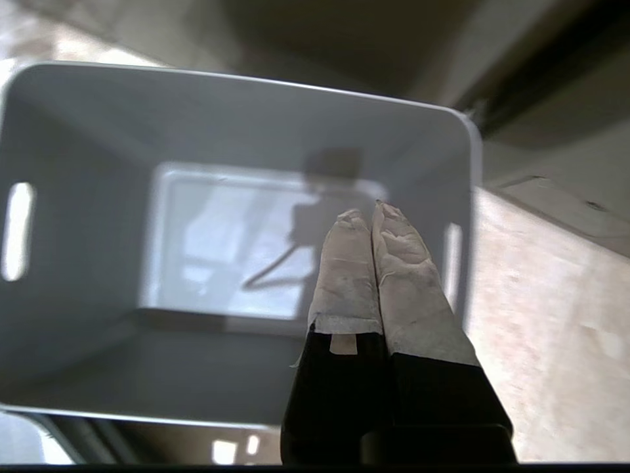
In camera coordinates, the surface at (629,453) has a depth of 649 mm.
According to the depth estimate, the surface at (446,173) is 416 mm from the camera.
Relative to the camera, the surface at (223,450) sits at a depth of 610 mm.
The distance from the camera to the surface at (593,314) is 653 mm.
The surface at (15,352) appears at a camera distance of 362 mm.
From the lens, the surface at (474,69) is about 387 mm away.
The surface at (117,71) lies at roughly 354 mm from the camera.
